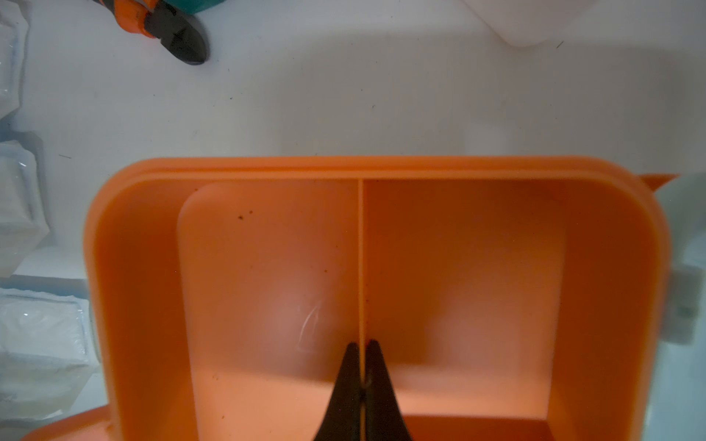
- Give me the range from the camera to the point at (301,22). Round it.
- Roughly 0.18 m.
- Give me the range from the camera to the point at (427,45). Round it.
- Roughly 0.18 m.
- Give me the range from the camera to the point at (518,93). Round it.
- Roughly 0.18 m.
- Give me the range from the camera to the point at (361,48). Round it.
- Roughly 0.18 m.
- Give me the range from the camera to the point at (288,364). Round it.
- Roughly 0.12 m.
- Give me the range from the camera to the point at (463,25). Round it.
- Roughly 0.18 m.
